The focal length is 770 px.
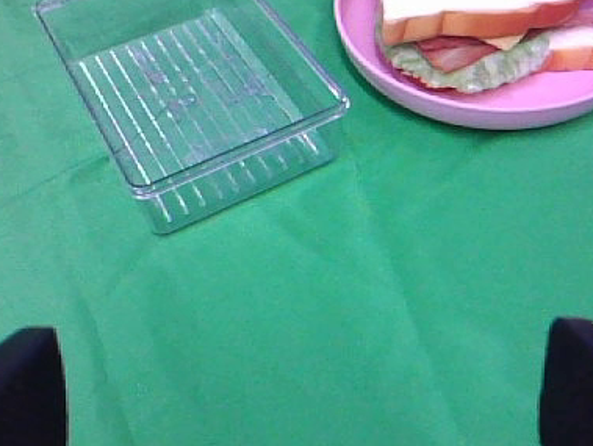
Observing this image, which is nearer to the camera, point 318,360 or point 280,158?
point 318,360

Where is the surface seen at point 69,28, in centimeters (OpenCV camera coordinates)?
(-15.4, -13.2, 51.9)

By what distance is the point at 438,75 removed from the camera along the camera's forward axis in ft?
1.578

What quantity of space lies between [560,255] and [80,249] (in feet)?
0.871

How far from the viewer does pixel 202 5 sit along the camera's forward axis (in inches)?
21.80

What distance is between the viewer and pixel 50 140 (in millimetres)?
490

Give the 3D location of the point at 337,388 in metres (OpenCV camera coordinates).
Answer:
(0.020, 0.080, 0.381)

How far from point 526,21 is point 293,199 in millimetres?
182

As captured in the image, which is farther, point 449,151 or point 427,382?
point 449,151

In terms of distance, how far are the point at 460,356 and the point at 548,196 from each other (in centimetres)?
11.8

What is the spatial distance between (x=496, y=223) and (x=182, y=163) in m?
0.189

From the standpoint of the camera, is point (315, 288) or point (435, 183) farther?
point (435, 183)

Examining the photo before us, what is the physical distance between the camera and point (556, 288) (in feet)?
1.343

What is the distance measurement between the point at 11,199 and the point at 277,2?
239 millimetres

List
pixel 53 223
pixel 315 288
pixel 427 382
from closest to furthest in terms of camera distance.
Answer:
pixel 427 382
pixel 315 288
pixel 53 223

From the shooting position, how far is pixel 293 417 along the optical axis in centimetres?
37.3

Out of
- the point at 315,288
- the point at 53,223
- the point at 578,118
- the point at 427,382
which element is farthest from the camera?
the point at 578,118

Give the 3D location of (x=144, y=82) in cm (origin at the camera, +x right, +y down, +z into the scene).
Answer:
(-10.3, -9.5, 51.7)

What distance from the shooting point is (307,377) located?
15.15 inches

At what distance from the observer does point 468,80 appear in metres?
0.477

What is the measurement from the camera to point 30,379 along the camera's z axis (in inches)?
4.20

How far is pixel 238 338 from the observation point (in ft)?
1.310

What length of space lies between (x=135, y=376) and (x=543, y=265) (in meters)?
0.221
